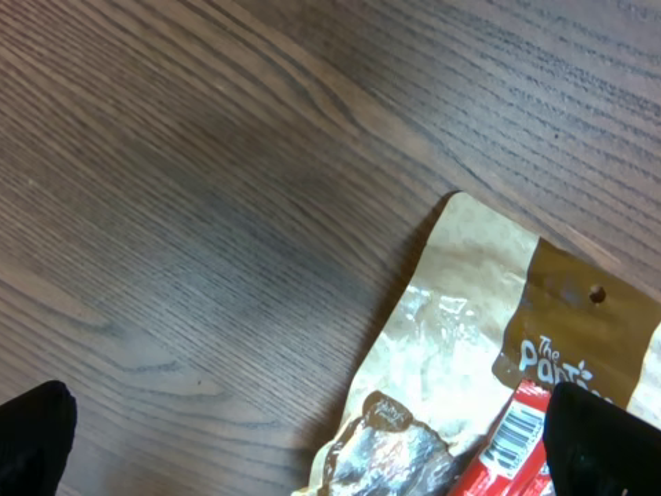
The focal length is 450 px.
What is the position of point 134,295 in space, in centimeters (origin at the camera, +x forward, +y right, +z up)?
(21.8, -9.8, -2.4)

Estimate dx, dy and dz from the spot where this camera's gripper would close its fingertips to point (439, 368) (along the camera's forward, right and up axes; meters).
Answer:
(0.101, 0.054, -0.018)

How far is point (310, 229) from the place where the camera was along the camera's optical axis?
20.3 cm

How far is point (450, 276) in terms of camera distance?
19.3cm

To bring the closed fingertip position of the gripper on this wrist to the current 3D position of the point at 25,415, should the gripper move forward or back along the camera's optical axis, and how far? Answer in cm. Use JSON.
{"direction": "back", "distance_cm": 2.0}

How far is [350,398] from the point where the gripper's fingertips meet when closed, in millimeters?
126

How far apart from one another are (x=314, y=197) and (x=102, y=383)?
156mm

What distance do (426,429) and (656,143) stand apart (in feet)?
0.500

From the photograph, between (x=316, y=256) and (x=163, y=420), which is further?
(x=163, y=420)

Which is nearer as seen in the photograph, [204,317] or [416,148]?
[416,148]

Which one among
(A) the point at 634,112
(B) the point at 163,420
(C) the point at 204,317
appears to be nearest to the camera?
(A) the point at 634,112

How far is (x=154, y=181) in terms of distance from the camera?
0.654 feet

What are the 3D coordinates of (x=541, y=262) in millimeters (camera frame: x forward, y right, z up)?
(198, 91, -6)

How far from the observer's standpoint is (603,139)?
0.186m

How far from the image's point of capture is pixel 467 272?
0.194 meters

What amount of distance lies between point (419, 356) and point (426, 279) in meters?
0.035

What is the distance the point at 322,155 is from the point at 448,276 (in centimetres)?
7.4

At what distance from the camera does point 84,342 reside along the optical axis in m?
0.227

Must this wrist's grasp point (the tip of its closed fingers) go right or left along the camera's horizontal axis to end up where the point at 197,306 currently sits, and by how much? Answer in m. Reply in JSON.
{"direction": "left", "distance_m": 0.059}

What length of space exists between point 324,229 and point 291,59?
7.3 centimetres

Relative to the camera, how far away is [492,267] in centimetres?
19.4

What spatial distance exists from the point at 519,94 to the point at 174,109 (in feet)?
0.468

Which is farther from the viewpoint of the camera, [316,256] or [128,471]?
[128,471]

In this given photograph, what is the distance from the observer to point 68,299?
0.723 ft

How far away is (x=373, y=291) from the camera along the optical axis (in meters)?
0.211

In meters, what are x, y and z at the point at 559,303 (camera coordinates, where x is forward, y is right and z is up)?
(0.197, 0.098, -0.024)

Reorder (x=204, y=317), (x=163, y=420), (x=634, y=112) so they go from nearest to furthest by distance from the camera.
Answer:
(x=634, y=112) < (x=204, y=317) < (x=163, y=420)
